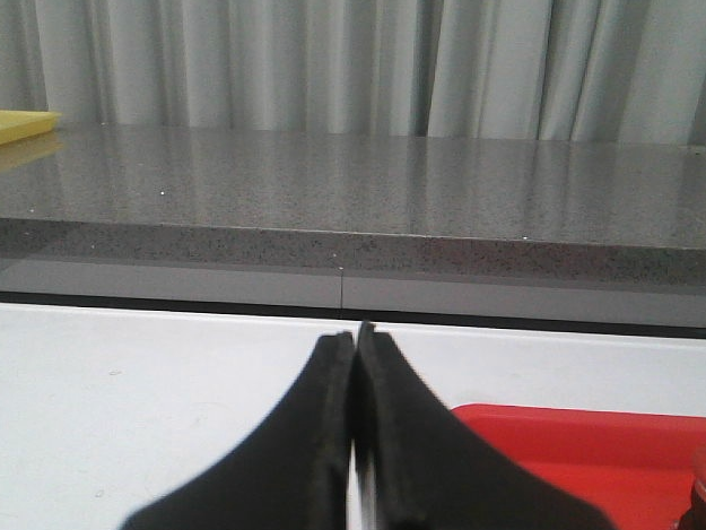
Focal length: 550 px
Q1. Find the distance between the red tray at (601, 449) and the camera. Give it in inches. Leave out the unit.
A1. 15.2

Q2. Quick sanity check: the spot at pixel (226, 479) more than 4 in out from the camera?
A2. No

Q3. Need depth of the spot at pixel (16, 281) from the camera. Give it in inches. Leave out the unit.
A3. 23.3

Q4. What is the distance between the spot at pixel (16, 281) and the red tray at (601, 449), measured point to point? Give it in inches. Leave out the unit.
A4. 22.6

